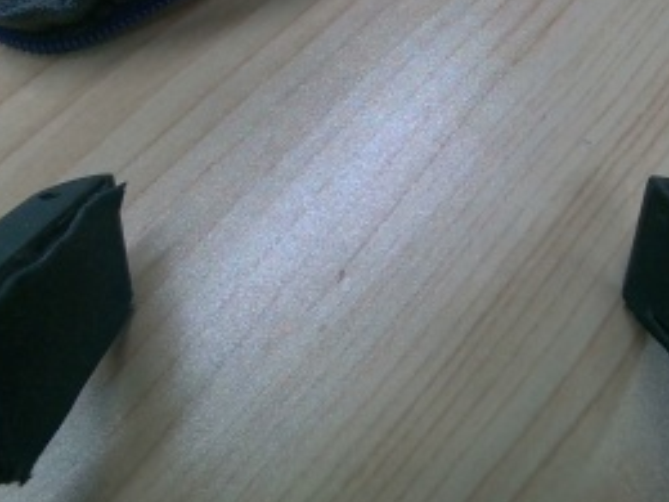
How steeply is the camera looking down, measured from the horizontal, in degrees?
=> 71 deg
